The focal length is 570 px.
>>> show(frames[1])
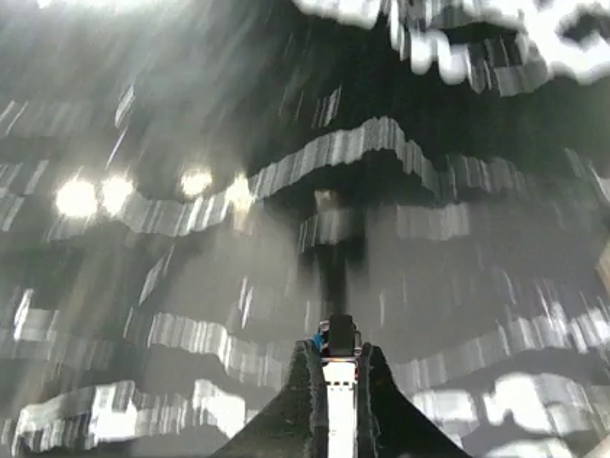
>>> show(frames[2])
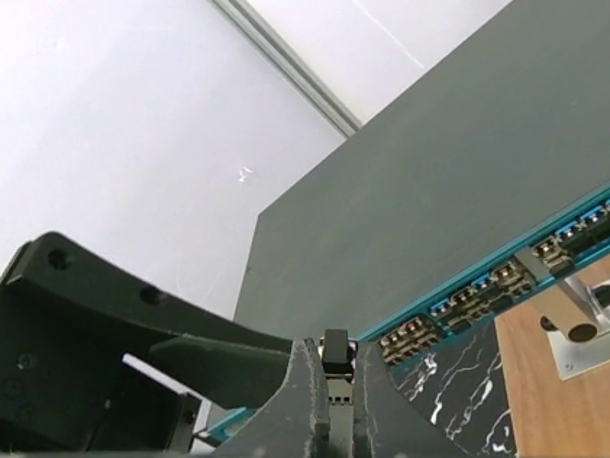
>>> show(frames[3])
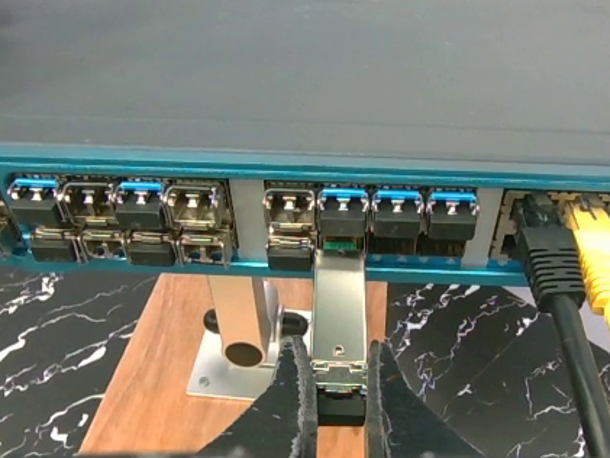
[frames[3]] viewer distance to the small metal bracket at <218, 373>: 0.467m
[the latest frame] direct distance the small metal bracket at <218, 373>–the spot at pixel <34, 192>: 0.332m
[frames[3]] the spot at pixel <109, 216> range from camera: 0.161m
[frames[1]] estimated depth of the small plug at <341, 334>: 0.138m
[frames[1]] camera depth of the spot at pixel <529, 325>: 0.167m
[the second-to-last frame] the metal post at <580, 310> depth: 0.509m
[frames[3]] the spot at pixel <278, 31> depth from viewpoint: 0.224m
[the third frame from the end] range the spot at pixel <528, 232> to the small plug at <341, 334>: 0.058m
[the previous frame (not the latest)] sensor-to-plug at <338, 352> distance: 0.134m
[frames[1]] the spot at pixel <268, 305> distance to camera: 0.164m
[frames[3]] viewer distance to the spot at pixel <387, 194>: 0.151m
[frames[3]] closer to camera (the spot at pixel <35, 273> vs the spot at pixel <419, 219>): the spot at pixel <419, 219>
